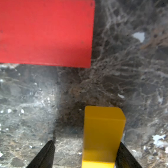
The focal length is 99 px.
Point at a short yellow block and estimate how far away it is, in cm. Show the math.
Position in the image: (102, 131)
Opposite edges: (83, 139), (120, 141)
Apparent size = √((120 - 83)² + (141 - 139)²) = 37 px
True size ≈ 2.8 cm
Distance from the camera = focal length · true size / apparent size = 99 · 2.8 / 37 = 7.5 cm
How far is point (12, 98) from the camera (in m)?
0.082
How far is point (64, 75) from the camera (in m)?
0.073
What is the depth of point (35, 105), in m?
0.084
